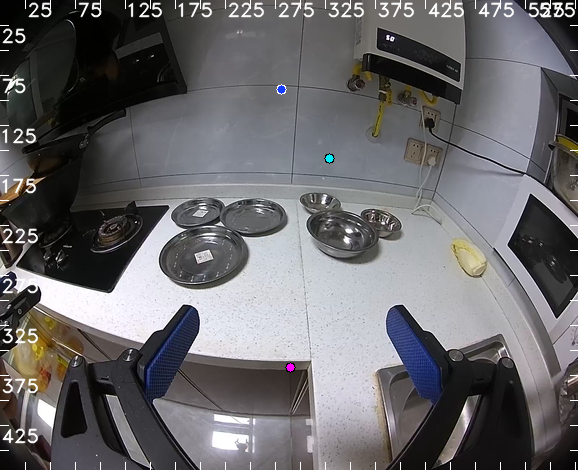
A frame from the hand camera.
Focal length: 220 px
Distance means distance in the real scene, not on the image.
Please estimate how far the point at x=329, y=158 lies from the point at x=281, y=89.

27.9 cm

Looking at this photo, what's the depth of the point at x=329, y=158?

69.1 cm

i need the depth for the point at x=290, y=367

32.5 cm

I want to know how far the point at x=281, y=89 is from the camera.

54.6 cm

